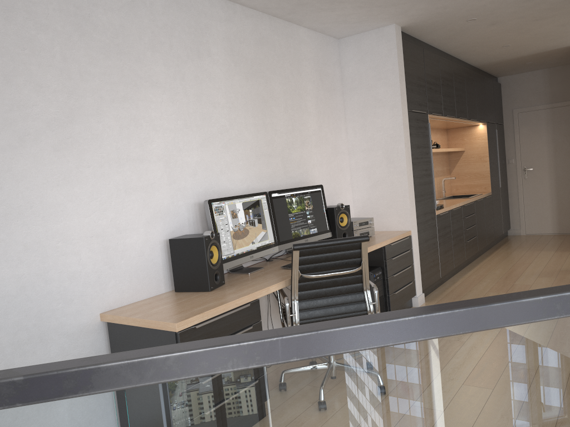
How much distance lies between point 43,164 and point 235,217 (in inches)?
50.3

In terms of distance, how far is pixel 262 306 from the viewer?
378 centimetres

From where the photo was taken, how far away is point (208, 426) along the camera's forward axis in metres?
0.87

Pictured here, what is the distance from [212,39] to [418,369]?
9.93 feet

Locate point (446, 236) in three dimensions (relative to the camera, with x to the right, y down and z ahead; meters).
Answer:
(1.83, 0.26, 5.61)

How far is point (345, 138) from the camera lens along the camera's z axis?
5.00m

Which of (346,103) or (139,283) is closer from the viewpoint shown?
(139,283)

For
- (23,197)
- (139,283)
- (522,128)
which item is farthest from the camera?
(522,128)

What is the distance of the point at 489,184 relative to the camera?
24.5ft

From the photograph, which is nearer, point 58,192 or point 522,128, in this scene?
point 58,192

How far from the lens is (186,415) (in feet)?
2.83

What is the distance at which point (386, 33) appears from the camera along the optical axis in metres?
4.66

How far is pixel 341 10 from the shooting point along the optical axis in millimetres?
4069

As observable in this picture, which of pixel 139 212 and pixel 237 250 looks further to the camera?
pixel 237 250

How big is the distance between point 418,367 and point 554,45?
21.7ft

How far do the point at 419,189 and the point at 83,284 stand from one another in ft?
11.3

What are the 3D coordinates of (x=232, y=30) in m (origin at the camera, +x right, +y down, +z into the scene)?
(-0.38, -1.35, 3.63)

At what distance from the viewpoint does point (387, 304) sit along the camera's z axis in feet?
14.1

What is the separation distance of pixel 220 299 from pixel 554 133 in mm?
7295

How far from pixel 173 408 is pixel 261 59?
11.2 feet

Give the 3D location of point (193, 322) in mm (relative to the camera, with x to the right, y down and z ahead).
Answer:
(-441, 530, 2391)

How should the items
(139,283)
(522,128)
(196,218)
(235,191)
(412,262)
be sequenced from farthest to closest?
1. (522,128)
2. (412,262)
3. (235,191)
4. (196,218)
5. (139,283)

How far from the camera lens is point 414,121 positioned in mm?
4940
